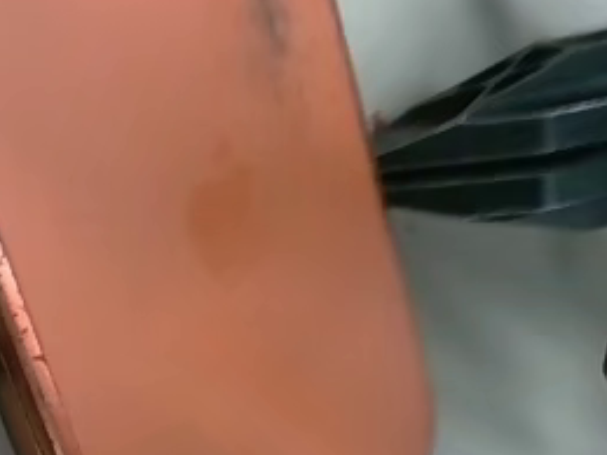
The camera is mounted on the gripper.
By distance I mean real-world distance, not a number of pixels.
Kindly provide the distance between the spot at x=364, y=280 and the spot at x=8, y=402.

Around 5.9 centimeters

Of the spot at x=8, y=402 and the spot at x=444, y=212, is the latter farther from the camera? (Y/N)

Y

What's the distance to the spot at x=392, y=226 from the camera position?

Around 15.9 centimeters

Please report how much more distance separates the camera from the spot at x=544, y=148 than from the spot at x=127, y=291.

Around 3.3 centimeters

What is the distance between the camera and the spot at x=544, y=212?

Around 13.7 centimeters

Depth reading at the spot at x=364, y=280?

Around 13.9 centimeters

